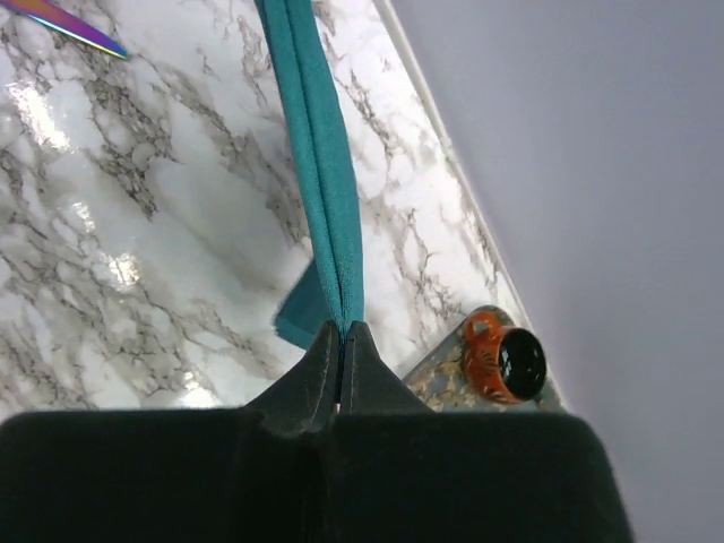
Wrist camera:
**Camera-to-orange cup near (503, 360) range? Reply in plain English.**
The distance from the camera to the orange cup near (503, 360) is 47.1 centimetres.

**depth check: the surface at (674, 424) beyond the napkin near (318, 148)? Answer yes or no.**
yes

**How far off is the surface at (215, 209) from whoever took this picture? Reply in plain English.**
Measured from the camera, the surface at (215, 209) is 39.1 centimetres away.

**How far away from the viewer does the surface at (415, 384) sit? Reply in plain English.**
The surface at (415, 384) lies at roughly 45.9 centimetres from the camera.

**So how much further back is the surface at (389, 177) than the surface at (615, 181), then? Reply in plain English.**
Taking the surface at (615, 181) as the reference, the surface at (389, 177) is farther away by 8.9 centimetres.

**how far away is the surface at (277, 260) from the camera in this shot
Reply in plain English.**
The distance from the camera to the surface at (277, 260) comes out to 41.0 centimetres.

**Is the surface at (55, 103) more than 70 centimetres from where the picture was taken? Answer yes or no.**
no

